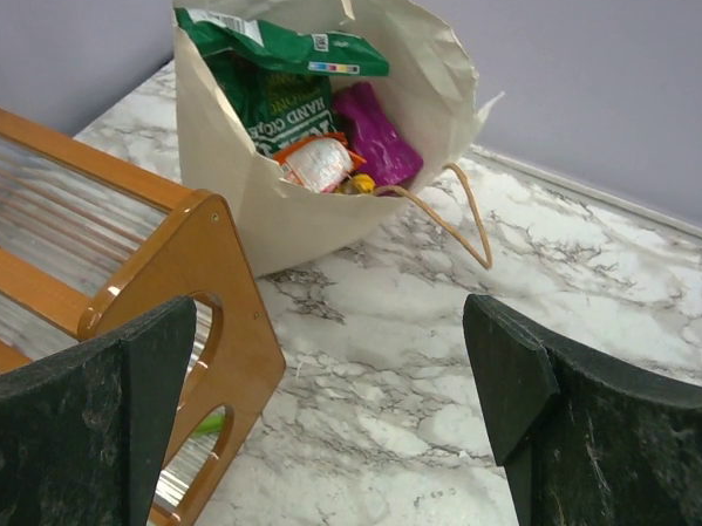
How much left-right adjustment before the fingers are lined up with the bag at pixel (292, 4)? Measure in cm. left by 3.4 centimetres
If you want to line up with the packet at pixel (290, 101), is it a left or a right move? left
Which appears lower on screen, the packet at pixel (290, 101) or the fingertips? the fingertips
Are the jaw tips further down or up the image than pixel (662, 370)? up
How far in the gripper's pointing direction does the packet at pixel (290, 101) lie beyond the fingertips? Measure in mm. 262 millimetres
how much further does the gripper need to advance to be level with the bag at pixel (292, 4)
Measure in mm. 296 millimetres
